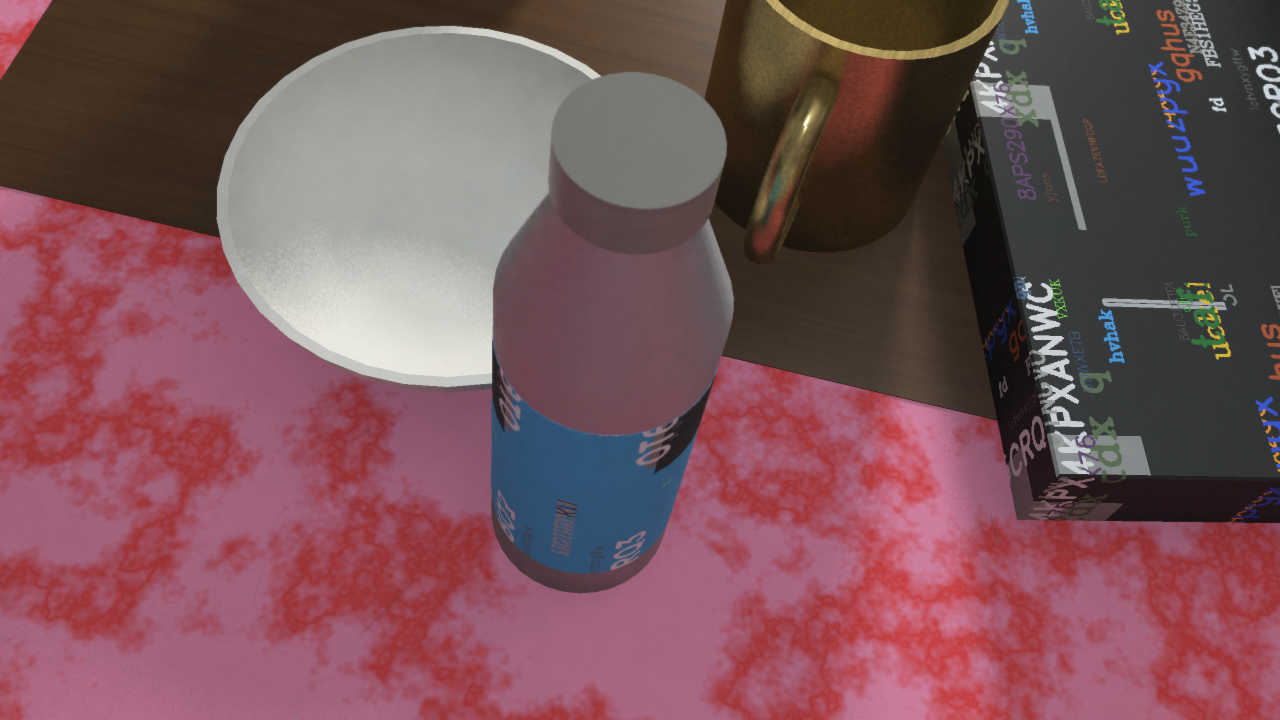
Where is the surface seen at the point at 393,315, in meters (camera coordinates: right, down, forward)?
(-0.073, -0.013, 0.366)

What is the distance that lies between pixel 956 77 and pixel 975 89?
0.212 ft

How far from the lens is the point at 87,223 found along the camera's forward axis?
37.7 cm

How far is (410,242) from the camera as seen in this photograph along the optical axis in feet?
1.247

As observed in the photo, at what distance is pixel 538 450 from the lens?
268 mm

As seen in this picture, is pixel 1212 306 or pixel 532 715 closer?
pixel 532 715

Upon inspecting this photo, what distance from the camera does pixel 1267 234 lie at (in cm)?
38.4

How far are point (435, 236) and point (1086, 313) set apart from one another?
0.195 meters

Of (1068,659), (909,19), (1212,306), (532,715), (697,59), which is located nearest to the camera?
(532,715)

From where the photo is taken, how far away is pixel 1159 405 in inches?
13.68

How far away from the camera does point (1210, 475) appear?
1.108 feet

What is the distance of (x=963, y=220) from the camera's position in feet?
1.333

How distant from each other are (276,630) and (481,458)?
0.071 metres

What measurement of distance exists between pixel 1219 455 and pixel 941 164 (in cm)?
13.7

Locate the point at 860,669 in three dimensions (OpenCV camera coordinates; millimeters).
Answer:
(59, 83, 332)

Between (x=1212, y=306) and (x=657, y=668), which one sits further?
(x=1212, y=306)

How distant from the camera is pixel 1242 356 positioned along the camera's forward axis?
0.359m

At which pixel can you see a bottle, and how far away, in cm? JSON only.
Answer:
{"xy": [607, 333], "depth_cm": 23.0}

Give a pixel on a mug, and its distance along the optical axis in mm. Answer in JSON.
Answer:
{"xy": [859, 104], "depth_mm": 340}
